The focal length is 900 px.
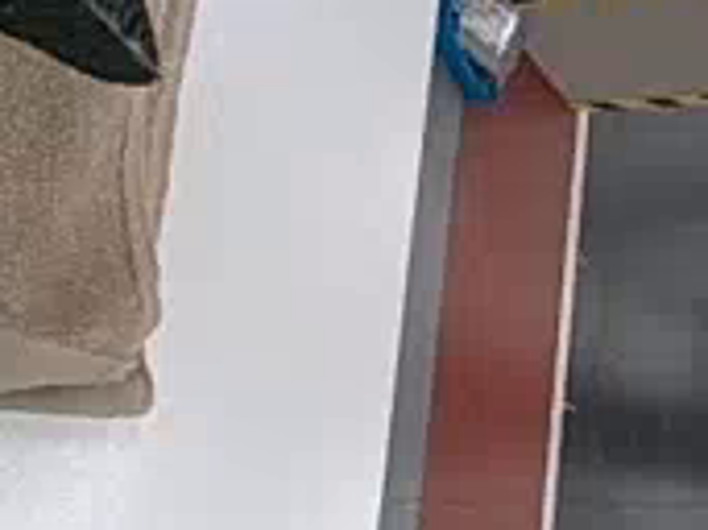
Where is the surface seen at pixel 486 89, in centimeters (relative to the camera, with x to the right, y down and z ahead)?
(33.3, -43.6, 223.2)

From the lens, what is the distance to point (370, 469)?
0.448 metres

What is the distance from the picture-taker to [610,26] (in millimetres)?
2437

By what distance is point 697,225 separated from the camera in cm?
476.1

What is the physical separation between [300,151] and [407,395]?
1712 mm

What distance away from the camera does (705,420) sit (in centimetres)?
504.1

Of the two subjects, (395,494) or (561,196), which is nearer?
(395,494)

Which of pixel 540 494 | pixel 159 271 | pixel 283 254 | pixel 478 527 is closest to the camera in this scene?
pixel 159 271

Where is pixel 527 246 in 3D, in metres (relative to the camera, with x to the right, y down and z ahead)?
(0.528, -0.056, 2.678)

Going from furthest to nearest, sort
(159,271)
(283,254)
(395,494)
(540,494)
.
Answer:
(540,494) > (395,494) > (283,254) > (159,271)

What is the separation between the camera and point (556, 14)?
2436 millimetres

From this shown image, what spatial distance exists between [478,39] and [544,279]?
36.56 inches

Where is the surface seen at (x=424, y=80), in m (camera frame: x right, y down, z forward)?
(0.040, -0.100, 0.494)

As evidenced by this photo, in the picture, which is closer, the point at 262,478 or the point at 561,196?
the point at 262,478

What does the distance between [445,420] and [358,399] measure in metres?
1.843

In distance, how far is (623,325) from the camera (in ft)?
11.683

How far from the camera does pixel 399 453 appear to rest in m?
2.037

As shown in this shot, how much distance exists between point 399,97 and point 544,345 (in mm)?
2441

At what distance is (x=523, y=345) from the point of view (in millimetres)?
2660

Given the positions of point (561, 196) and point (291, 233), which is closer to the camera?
point (291, 233)

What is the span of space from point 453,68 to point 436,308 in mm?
588

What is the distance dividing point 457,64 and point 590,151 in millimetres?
1163

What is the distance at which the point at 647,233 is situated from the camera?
389.3 centimetres
